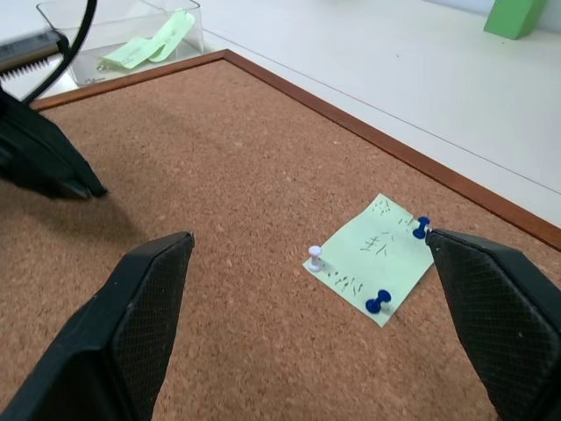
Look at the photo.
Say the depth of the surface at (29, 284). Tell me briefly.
Roughly 16.9 centimetres from the viewpoint.
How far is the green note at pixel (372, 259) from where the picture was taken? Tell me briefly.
Depth: 18.4 centimetres.
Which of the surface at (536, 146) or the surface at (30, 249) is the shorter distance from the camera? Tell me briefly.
the surface at (30, 249)
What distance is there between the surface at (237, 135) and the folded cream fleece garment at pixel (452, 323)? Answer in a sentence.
I don't see any folded cream fleece garment in this image.
